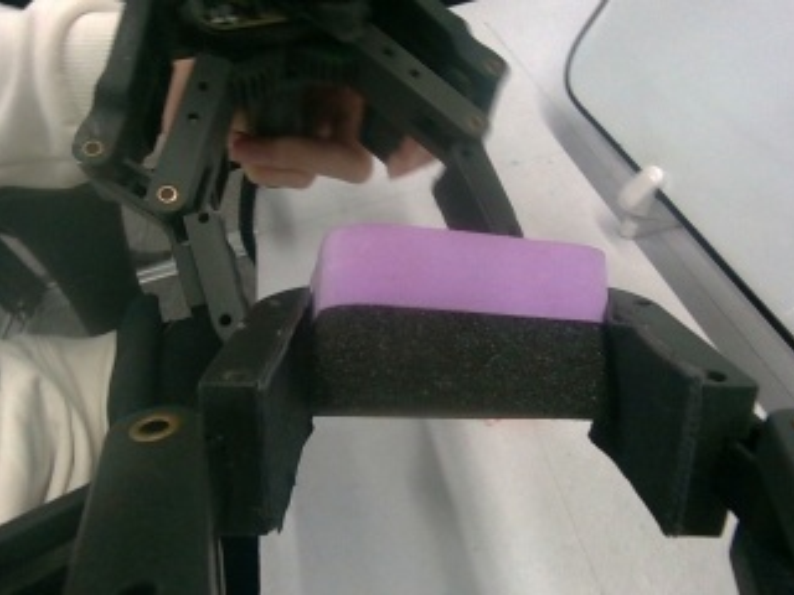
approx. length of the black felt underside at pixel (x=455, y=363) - 0.048 m
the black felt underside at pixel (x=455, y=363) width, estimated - 0.017 m
